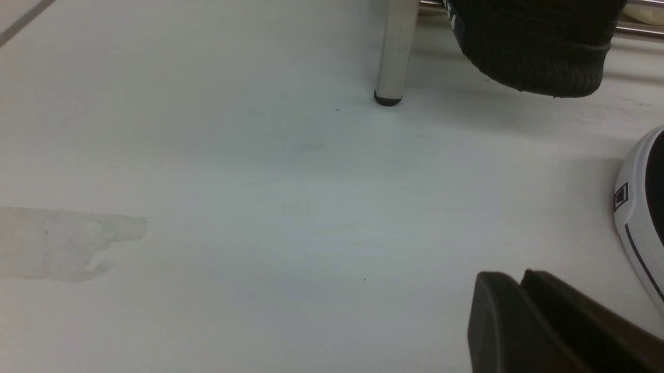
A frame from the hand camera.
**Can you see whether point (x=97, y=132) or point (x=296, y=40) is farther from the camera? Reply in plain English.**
point (x=296, y=40)

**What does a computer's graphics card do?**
It processes and renders the images that are sent to the display.

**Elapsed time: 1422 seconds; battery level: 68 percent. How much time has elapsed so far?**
The elapsed time is 1422 seconds.

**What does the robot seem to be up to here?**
Unclear, perhaps moving across the floor

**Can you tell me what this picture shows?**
It shows a mostly bare, pale surface with a whitish leg and a dark object at the top, a rounded white and black object at the right, and dark gripper fingers in the lower right corner.

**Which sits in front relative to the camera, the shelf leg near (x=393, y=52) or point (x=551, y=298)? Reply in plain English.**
Point (x=551, y=298) sits closer.

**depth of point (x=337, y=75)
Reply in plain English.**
I'd say 16.7 inches.

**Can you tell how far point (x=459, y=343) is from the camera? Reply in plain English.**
I'd say 9.3 inches.

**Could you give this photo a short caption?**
Pale floor beside a rack

